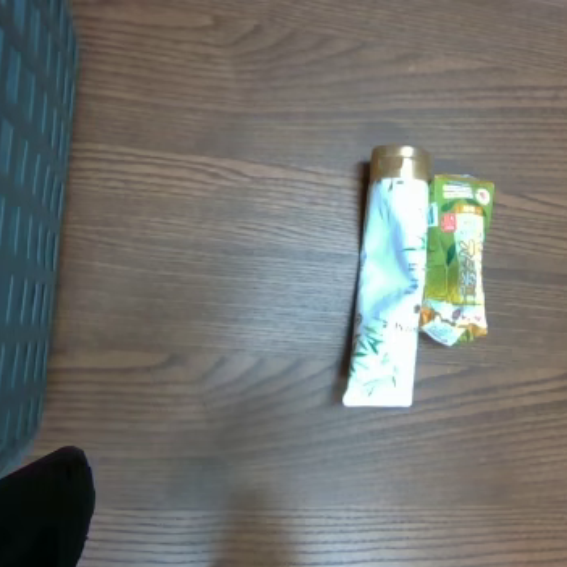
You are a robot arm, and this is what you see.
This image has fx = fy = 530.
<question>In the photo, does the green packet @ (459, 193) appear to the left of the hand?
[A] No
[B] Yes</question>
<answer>[A]</answer>
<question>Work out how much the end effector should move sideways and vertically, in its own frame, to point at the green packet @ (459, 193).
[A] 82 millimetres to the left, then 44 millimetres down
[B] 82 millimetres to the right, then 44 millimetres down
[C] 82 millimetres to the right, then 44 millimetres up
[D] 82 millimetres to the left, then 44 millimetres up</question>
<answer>[B]</answer>
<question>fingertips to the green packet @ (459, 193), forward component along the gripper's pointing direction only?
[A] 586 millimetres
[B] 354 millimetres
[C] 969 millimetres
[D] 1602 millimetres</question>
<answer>[B]</answer>
